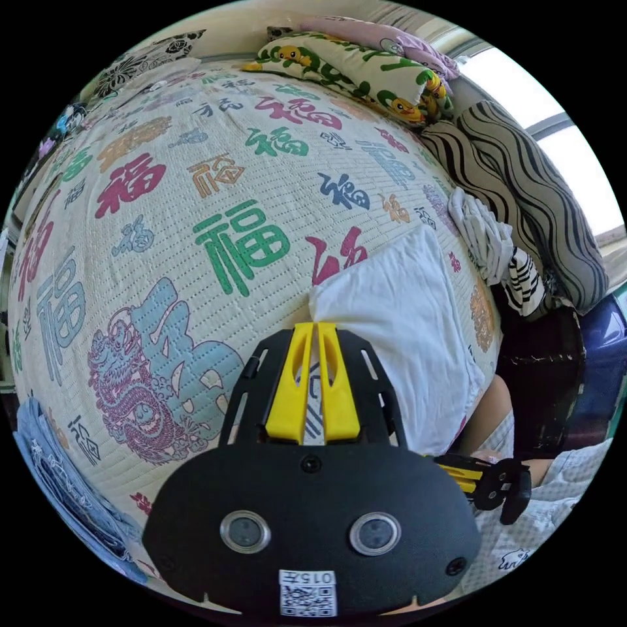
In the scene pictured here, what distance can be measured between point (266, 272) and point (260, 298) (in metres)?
0.036

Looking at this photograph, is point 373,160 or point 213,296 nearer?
point 213,296

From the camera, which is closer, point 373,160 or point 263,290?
point 263,290

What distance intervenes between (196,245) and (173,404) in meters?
0.201

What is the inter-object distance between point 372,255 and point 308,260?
0.115 metres

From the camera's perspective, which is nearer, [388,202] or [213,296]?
[213,296]

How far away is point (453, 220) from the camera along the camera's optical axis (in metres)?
0.460

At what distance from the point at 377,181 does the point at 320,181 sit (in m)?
0.163

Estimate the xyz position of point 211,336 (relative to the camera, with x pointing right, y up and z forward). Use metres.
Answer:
(-0.124, -0.021, 0.192)

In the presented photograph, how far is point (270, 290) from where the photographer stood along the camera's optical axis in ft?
0.736

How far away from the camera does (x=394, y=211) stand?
33.7 centimetres

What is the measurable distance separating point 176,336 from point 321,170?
0.363 m

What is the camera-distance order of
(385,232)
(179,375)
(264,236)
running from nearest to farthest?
(179,375)
(264,236)
(385,232)

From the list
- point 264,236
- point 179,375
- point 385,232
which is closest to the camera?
point 179,375

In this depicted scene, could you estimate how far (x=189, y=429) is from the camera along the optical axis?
16.4cm

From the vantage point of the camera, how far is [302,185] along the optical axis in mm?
264

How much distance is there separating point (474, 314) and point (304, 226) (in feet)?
1.681

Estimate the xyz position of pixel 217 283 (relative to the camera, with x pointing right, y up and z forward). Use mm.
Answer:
(-123, 43, 202)

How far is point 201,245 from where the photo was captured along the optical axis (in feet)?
0.658

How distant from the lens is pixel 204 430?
0.562 ft

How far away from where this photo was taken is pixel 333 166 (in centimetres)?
29.7

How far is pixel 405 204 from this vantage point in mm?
360

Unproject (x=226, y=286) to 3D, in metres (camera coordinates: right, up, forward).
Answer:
(-0.112, 0.039, 0.206)
